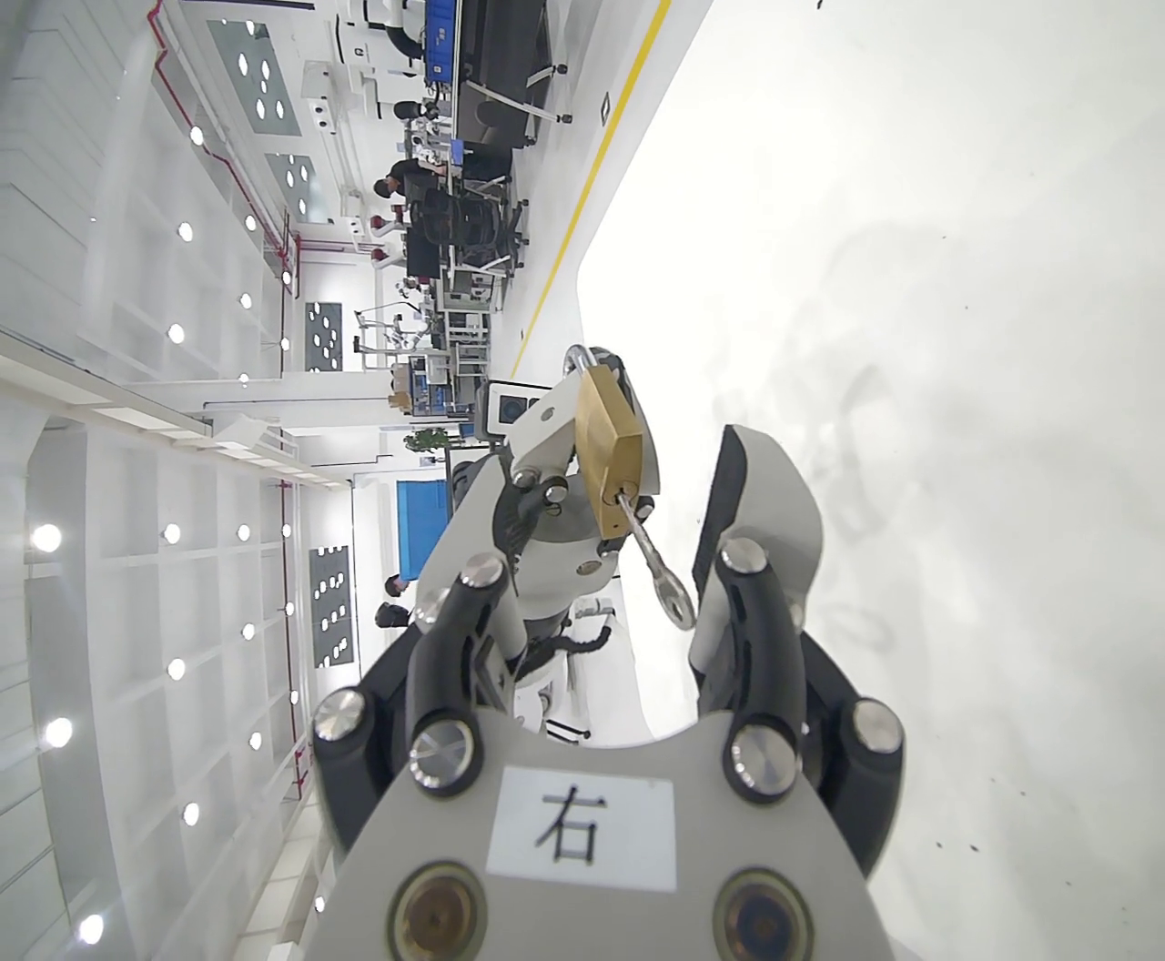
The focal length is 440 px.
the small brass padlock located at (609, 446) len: 6.4 centimetres
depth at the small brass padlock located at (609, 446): 14.7 centimetres
